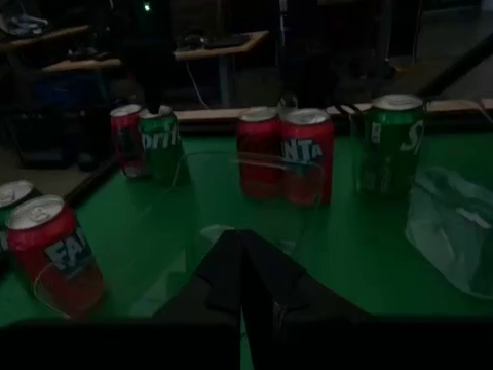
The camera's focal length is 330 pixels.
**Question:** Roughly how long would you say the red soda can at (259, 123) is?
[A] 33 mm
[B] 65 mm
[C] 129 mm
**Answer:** [C] 129 mm

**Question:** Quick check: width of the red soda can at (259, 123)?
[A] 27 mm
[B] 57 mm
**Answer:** [B] 57 mm

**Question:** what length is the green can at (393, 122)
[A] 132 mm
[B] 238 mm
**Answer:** [A] 132 mm

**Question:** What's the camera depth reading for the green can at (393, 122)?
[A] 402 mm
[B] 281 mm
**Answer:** [A] 402 mm

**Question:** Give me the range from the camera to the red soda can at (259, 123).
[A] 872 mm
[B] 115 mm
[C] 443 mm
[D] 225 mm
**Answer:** [C] 443 mm

